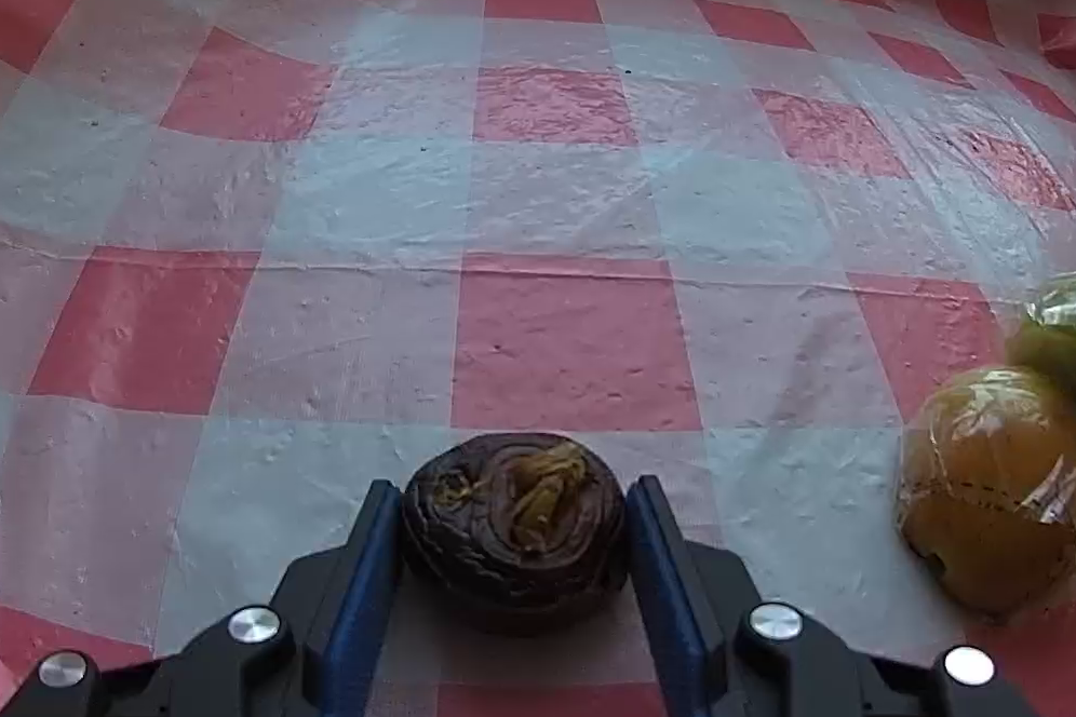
Input: As seen in the frame, should the green fruit located at x=1075, y=310 be carried up or down to reach the dark wrinkled fruit located at x=511, y=524?
Output: Down.
Input: in this photo, which way does the green fruit located at x=1075, y=310 have to slide to end up at the dark wrinkled fruit located at x=511, y=524: right or left?
Output: Left.
Input: Would a 90 mm gap between the fingers be too small for the dark wrinkled fruit located at x=511, y=524?
Output: No.
